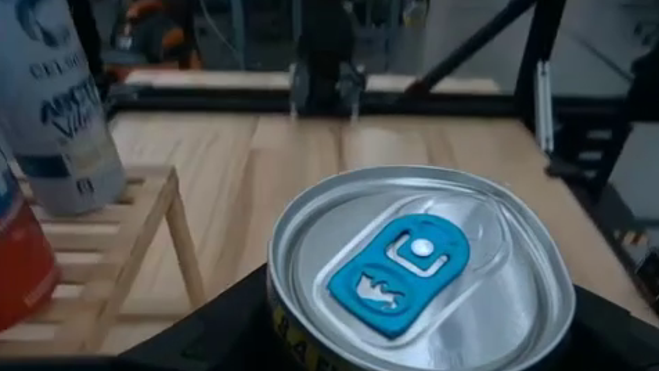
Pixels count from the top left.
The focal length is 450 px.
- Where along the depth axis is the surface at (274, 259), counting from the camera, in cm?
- about 8.0 cm
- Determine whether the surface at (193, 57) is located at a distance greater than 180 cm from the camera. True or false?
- true
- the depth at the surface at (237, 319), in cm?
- about 7.2 cm
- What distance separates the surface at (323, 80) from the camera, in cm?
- about 80.3 cm
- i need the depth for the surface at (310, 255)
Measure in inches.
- about 3.2 in
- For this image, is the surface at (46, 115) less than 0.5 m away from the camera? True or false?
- true
